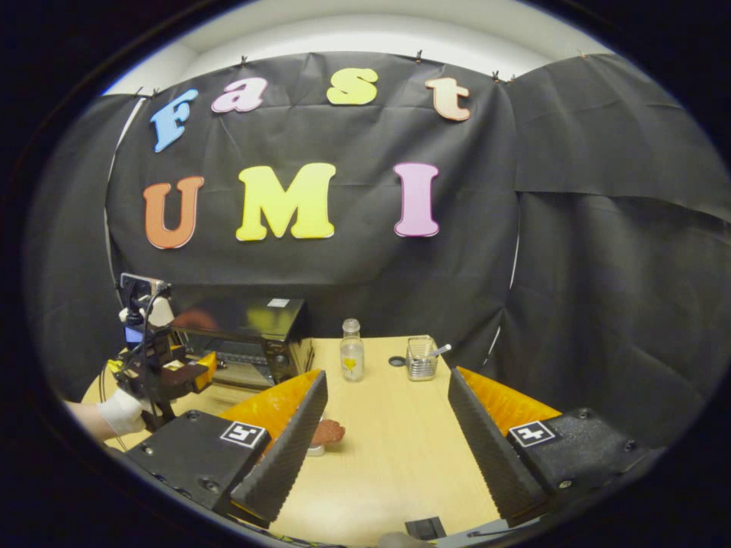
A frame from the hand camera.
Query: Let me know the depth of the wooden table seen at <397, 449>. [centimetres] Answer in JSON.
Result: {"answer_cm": 35.9}
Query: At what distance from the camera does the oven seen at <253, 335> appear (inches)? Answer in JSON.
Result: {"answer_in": 18.4}
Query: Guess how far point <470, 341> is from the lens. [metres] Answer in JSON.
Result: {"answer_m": 1.003}
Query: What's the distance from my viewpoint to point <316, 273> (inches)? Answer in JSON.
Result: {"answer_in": 34.6}
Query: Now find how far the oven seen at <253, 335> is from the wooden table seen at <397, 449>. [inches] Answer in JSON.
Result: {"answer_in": 15.8}
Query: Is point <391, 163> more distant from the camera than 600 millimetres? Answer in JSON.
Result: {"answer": true}
